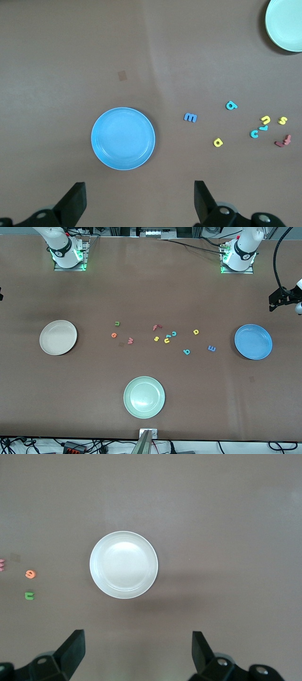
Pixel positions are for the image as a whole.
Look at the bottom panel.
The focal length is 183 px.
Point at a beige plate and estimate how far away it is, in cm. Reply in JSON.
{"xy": [123, 564], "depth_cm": 54.9}
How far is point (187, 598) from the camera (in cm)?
57.0
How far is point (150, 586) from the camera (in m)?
0.564
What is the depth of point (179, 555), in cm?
55.0
